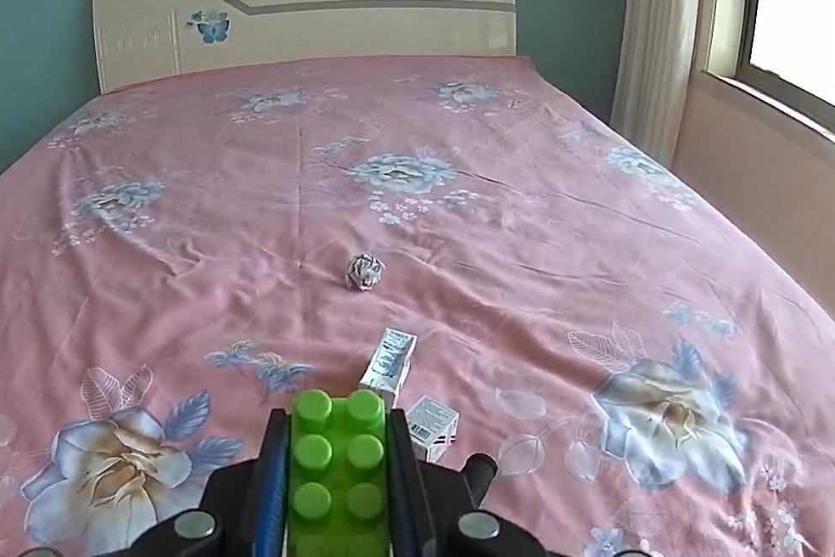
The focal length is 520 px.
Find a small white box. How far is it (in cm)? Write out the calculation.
Position in the image: (433, 424)
Edge pixels: (408, 409), (452, 443)
Span in pixels = √((452 - 408)² + (443 - 409)²) = 56 px
True span ≈ 5.4 cm
Depth = focal length · true span / span in pixels = 520 · 5.4 / 56 = 50.1 cm
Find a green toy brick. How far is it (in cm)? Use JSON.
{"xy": [337, 500], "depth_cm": 9.7}
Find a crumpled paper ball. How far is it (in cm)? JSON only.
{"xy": [363, 272], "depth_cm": 70.8}
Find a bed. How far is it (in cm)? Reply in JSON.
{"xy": [252, 210], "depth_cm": 92.7}
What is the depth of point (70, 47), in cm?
188.1
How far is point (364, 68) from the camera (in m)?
1.791
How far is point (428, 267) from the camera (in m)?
0.748
